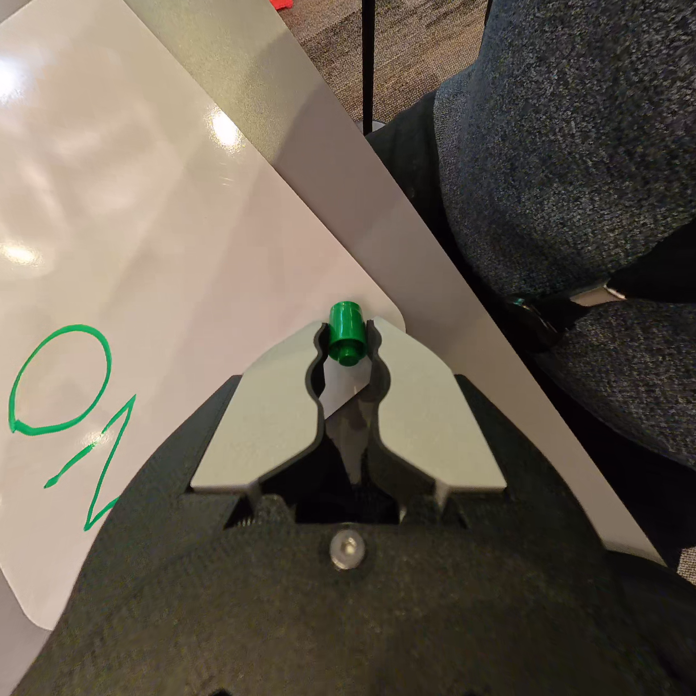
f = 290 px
Query: Am I right that the grey sweater located at 564,169 is closer to the camera than the whiteboard located at 132,226, or not?
Result: Yes
Query: Am I right that the green marker cap located at 346,333 is closer to the camera than the point at 488,191, or not?
Result: Yes
Query: Am I right that the point at 344,40 is closer to the camera than the point at 249,0, or not?
Result: No
Query: Am I right that the point at 214,54 is closer to the camera than the point at 680,41, or not?
Result: No
Query: Am I right that the point at 576,472 is closer to the camera than the point at 649,104, or not?
Result: No
Query: how far is the point at 576,472 from the point at 214,54 in real life
Result: 299mm
